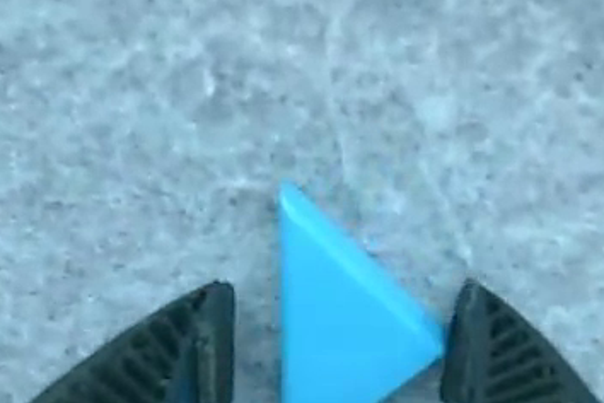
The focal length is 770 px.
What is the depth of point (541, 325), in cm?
11.9
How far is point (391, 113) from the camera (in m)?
0.111
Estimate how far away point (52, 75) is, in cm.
11.7
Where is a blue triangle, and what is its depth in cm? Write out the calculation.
Position in the image: (333, 333)
Edge pixels: (282, 325), (440, 323)
Size in the image = √((440 − 282)² + (325 − 323)²) = 158 px
Actual size ≈ 2.4 cm
Depth = focal length × actual size ÷ size in the image = 770 × 2.4 ÷ 158 = 11.7 cm
